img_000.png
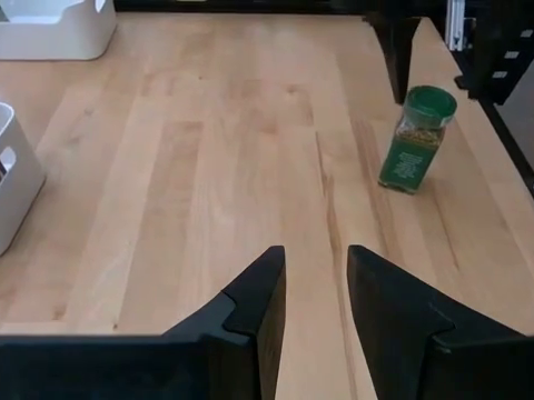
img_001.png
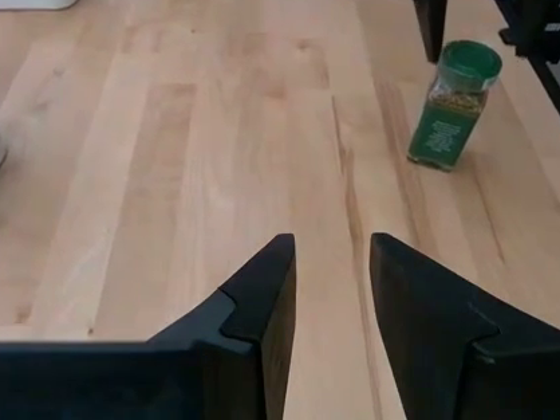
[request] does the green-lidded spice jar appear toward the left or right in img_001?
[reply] Right
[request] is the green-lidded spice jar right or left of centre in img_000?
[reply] Right
